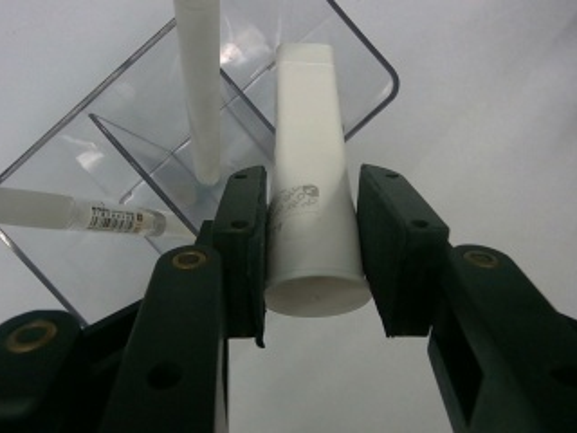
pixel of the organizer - (127, 154)
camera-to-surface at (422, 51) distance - 22.0 cm
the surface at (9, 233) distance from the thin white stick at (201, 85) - 16.4 cm
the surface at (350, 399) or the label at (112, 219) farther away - the surface at (350, 399)
